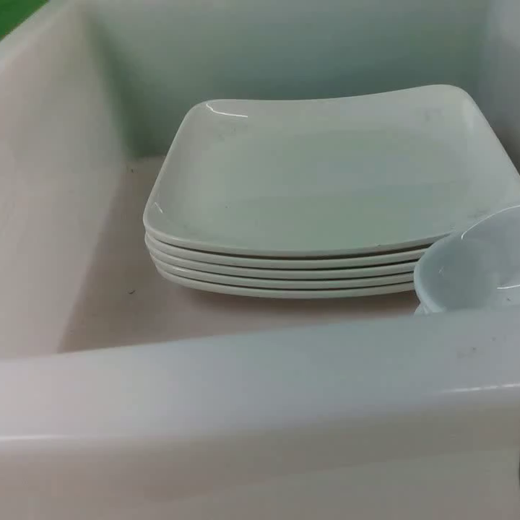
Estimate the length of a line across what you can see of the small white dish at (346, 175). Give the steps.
True size ≈ 23.0 cm
Opposite edges: (153, 186), (511, 162)
Apparent size = √((511 − 153)² + (186 − 162)²) = 359 px
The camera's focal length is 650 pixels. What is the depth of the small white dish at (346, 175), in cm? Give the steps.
Distance from the camera = focal length × true size ÷ apparent size = 650 × 23.0 ÷ 359 = 41.6 cm
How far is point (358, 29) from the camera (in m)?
0.562
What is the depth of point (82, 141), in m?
0.455
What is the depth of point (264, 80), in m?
0.578
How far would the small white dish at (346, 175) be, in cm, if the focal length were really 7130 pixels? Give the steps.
Distance from the camera = focal length × true size ÷ apparent size = 7130 × 23.0 ÷ 359 = 456.8 cm
